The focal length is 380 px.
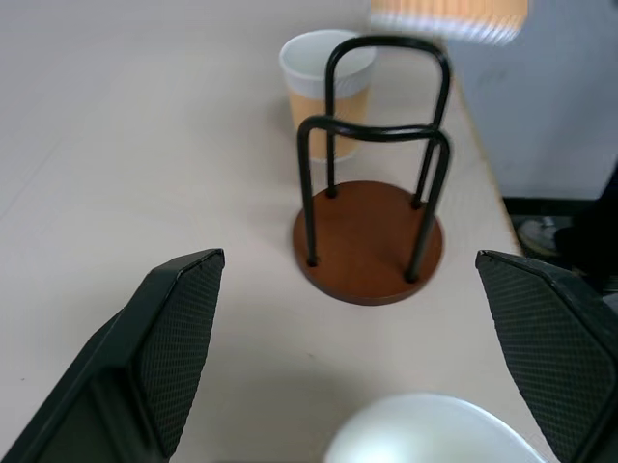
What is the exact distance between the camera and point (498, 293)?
0.300 feet

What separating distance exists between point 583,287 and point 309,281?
0.197m

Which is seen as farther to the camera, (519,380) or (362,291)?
(362,291)

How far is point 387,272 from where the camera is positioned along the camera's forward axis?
0.251 meters

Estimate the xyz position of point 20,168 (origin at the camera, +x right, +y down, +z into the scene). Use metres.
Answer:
(-0.262, -0.059, 0.339)

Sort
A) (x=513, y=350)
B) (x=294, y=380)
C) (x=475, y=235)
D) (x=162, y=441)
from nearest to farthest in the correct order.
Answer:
(x=162, y=441), (x=513, y=350), (x=294, y=380), (x=475, y=235)

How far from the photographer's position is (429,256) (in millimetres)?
262

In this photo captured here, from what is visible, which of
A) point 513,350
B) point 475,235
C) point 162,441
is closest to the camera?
point 162,441

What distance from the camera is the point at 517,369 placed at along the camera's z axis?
85 millimetres

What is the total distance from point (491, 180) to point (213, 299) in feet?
0.938

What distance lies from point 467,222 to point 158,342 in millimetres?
267

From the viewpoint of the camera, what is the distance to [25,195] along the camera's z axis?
1.043 feet

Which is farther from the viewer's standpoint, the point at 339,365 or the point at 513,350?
the point at 339,365

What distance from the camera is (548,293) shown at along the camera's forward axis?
7.3cm

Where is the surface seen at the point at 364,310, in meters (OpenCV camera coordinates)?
(0.035, 0.050, 0.246)

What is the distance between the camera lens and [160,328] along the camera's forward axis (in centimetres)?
6.5

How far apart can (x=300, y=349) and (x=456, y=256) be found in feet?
0.421

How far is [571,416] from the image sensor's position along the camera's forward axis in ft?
0.223

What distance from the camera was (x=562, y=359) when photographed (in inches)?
2.75

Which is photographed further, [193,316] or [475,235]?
[475,235]

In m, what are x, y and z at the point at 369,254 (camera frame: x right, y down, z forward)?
(0.041, 0.014, 0.260)

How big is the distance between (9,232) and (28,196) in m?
0.039
